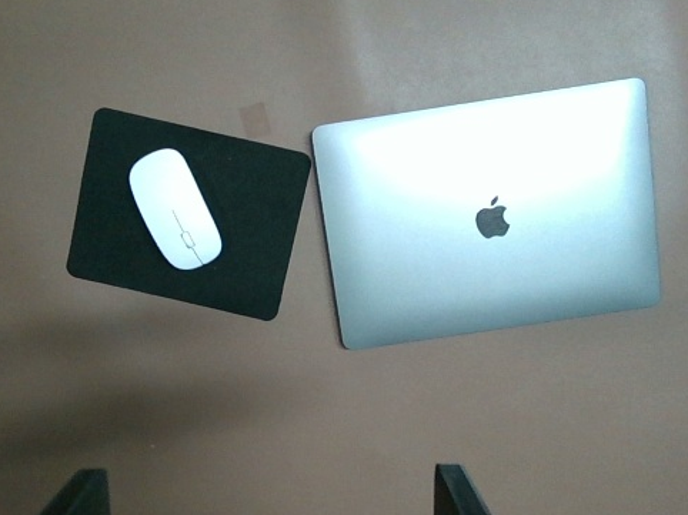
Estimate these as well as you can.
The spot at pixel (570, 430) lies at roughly 54.9cm from the camera.
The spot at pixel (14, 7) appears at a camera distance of 48.6cm.
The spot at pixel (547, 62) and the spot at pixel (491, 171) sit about 10.9cm from each other.
